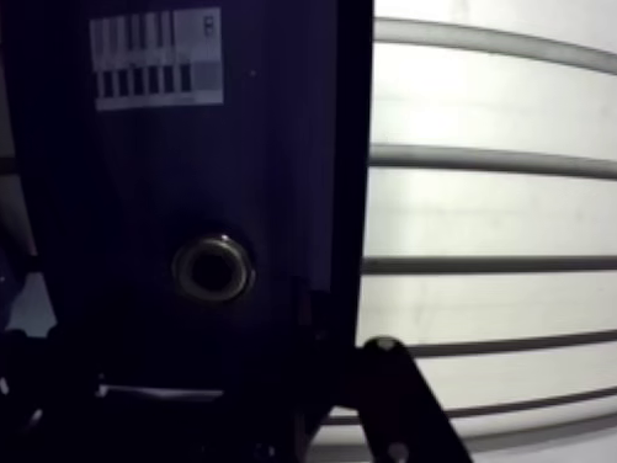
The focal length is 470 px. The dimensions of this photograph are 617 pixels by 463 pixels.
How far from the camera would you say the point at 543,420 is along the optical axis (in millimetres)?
261

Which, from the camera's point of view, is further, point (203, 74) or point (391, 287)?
point (391, 287)

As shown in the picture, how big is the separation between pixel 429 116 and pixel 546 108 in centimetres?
5.3

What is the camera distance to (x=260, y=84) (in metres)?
0.164

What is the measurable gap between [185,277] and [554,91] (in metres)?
0.172

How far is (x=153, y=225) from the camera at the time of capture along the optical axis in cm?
18.4

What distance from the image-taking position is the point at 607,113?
0.580 ft

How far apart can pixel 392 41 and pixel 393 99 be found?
2.3 centimetres

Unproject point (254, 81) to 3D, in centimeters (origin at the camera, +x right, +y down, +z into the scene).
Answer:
(-1.9, -5.4, 16.3)

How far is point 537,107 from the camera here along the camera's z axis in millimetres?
176

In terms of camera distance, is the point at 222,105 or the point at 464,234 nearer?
the point at 222,105

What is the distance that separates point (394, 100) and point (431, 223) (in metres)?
0.056

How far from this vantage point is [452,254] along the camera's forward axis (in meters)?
0.204

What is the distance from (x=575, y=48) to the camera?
0.553 feet

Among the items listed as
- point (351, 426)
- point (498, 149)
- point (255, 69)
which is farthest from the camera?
point (351, 426)

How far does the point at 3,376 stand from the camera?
0.105 m

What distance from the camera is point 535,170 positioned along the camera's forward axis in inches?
7.55

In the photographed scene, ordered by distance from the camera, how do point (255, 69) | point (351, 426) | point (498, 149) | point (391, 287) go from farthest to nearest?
point (351, 426), point (391, 287), point (498, 149), point (255, 69)

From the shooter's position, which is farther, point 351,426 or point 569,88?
point 351,426

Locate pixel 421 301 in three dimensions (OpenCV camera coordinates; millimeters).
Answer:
(53, 32, 214)

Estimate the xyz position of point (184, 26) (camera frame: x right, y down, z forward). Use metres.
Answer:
(-0.044, -0.074, 0.153)

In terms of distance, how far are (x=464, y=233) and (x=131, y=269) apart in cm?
14.5

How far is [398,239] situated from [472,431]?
0.483ft
